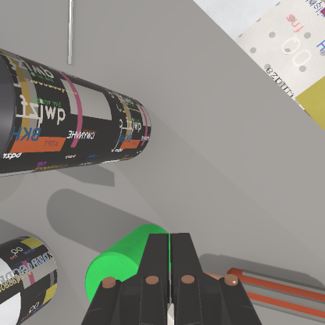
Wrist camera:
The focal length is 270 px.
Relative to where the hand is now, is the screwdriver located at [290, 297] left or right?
right
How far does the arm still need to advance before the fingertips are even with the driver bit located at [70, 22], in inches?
3.8 in
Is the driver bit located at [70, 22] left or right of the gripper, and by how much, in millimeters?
left: 87 mm
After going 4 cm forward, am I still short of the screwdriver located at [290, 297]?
no
